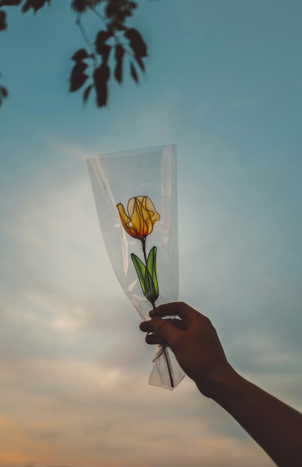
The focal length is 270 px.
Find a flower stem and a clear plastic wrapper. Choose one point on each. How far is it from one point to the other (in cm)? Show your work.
Flower stem: pixel (156, 314), depth ≈ 34.3 cm
Clear plastic wrapper: pixel (143, 234), depth ≈ 36.4 cm
Gap across the image ≈ 10.5 cm
Depth gap = 36.4 − 34.3 = 2.1 cm
Straight-line distance = √(gap across the image² + depth gap²) = √(10.5² + 2.1²) = 10.7 cm
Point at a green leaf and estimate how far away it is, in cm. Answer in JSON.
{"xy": [153, 269], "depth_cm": 35.6}
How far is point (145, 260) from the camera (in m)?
0.357
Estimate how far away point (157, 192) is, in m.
0.370
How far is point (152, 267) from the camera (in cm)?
35.6
